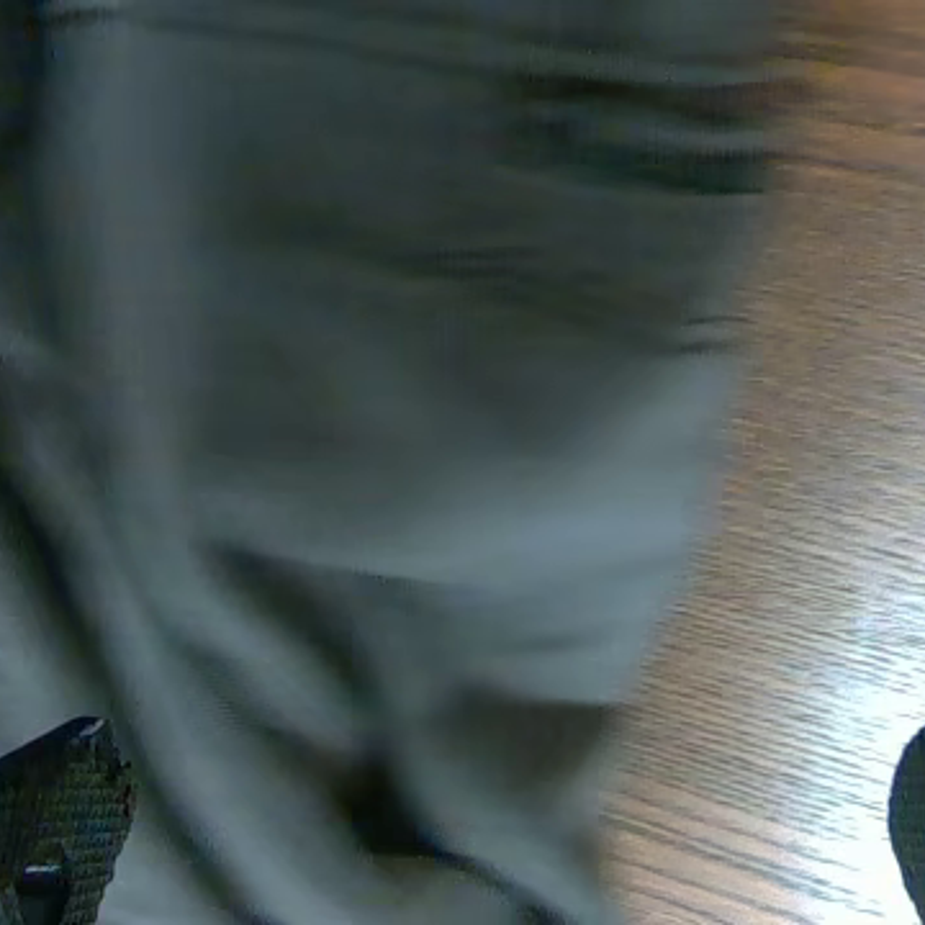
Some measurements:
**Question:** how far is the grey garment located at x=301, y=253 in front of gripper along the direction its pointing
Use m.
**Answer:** 0.088

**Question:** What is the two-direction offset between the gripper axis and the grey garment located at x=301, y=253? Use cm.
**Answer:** left: 4.0, up: 4.1

